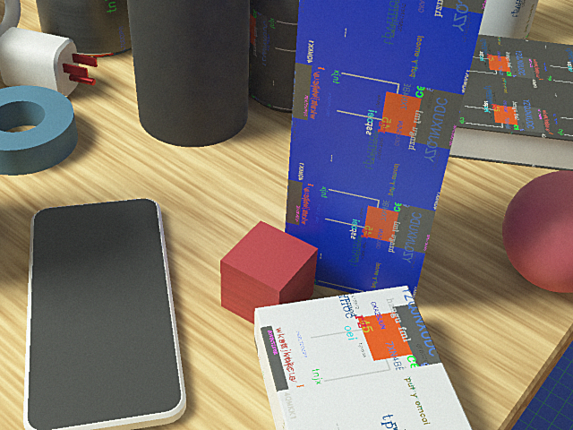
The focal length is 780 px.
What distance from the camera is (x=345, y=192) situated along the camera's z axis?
0.36 metres

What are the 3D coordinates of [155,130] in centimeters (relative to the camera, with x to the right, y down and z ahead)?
(-8.2, -5.3, 49.0)

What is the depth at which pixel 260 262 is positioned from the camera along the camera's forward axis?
1.229ft

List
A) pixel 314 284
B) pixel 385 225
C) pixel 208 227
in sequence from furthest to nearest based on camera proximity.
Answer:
pixel 208 227 → pixel 314 284 → pixel 385 225

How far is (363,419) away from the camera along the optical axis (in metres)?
0.32

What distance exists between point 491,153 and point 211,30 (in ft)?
0.63

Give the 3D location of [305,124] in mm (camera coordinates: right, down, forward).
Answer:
(8, -40, 343)

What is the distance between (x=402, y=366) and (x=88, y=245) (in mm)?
179

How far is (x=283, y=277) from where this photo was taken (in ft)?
1.21

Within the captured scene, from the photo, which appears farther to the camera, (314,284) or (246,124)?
(246,124)

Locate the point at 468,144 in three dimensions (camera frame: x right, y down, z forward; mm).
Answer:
(115, -44, 489)

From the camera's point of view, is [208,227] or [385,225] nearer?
[385,225]

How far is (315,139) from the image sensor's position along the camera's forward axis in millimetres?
347

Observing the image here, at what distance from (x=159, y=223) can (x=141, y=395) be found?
0.11 meters

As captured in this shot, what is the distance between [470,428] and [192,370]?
13.1cm

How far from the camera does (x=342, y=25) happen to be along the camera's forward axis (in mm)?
306

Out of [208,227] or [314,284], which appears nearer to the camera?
[314,284]

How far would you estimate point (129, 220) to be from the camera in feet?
1.41

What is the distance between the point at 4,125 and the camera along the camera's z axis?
0.49 meters

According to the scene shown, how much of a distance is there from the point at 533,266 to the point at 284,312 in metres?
0.13

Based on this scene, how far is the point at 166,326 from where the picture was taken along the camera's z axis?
1.237ft

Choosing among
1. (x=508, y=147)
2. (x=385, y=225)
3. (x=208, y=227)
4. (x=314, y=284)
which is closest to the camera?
(x=385, y=225)

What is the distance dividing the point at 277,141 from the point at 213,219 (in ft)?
0.27
